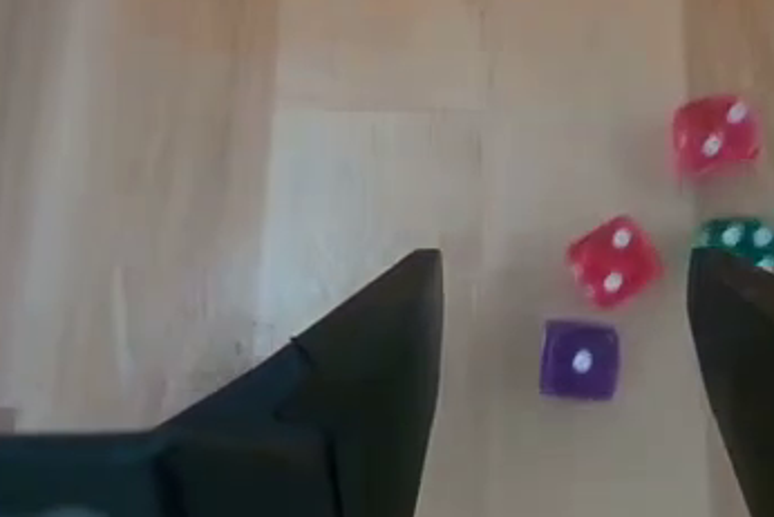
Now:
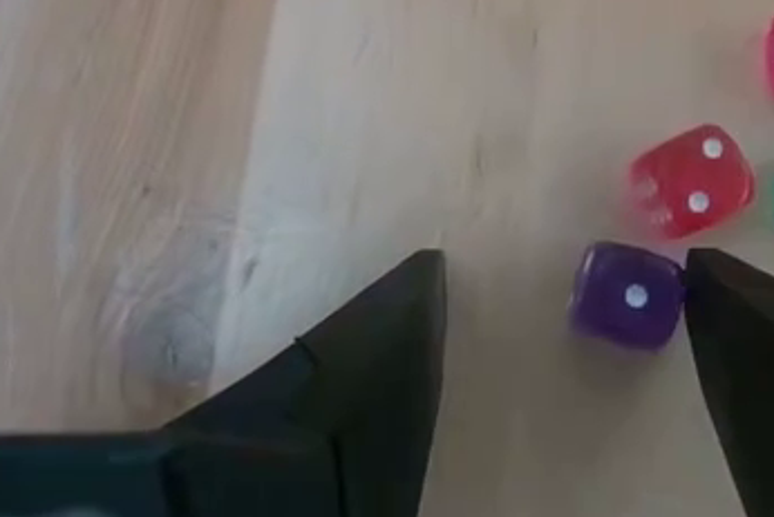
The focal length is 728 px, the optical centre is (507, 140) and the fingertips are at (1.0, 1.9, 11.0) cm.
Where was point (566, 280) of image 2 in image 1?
[528, 353]
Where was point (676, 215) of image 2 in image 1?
[598, 293]
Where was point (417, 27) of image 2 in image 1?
[385, 152]
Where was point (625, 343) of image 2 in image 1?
[581, 397]
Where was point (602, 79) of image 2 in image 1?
[537, 179]
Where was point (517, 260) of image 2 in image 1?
[485, 338]
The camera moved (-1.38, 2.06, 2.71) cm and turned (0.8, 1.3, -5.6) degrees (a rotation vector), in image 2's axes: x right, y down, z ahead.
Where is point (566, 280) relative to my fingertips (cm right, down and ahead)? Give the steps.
Same point in image 1: (528, 353)
Lens distortion: small
Without the rotation = (528, 353) rotated by (-0.8, -1.3, 5.6) degrees = (490, 364)
Disparity in y = 364 - 280 = 84 px
Pixels from centre = 364 - 140 = 224 px
Depth = (focal length * move down - pixels from centre * move ahead) / disparity = (728 * 2.06 - 224 * 2.71) / 84 = (1499.68 - 607.04) / 84 = 892.64 / 84 = 10.6 cm
Right of the camera = (x - centre x) * depth / focal length = (566 - 507) * 10.6 / 728 = 0.9 cm
Down from the camera = (y - centre y) * depth / focal length = (280 - 140) * 10.6 / 728 = 2.0 cm
From the fingertips = (right, down, depth) - fingertips = (0.9, 2.0, 10.6) - (1.0, 1.9, 11.0) = (-0.1, 0.1, -0.4) cm
Would the fingertips close on that exact spot? yes
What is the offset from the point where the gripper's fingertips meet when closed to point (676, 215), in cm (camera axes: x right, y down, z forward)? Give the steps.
Same point in image 1: (598, 293)
Lens distortion: small
Without the rotation = (598, 293) rotated by (-0.8, -1.3, 5.6) degrees = (566, 311)
Disparity in x = 566 - 676 = -110 px
Pixels from centre = 566 - 507 = 59 px
Depth = (focal length * move right - pixels from centre * move ahead) / disparity = (728 * (-1.38) - 59 * 2.71) / (-110) = (-1004.64 - 159.89) / (-110) = -1164.53 / (-110) = 10.6 cm
Right of the camera = (x - centre x) * depth / focal length = (676 - 507) * 10.6 / 728 = 2.5 cm
Down from the camera = (y - centre y) * depth / focal length = (215 - 140) * 10.6 / 728 = 1.1 cm
From the fingertips = (right, down, depth) - fingertips = (2.5, 1.1, 10.6) - (1.0, 1.9, 11.0) = (1.5, -0.8, -0.4) cm
Would the fingertips close on that exact spot? yes
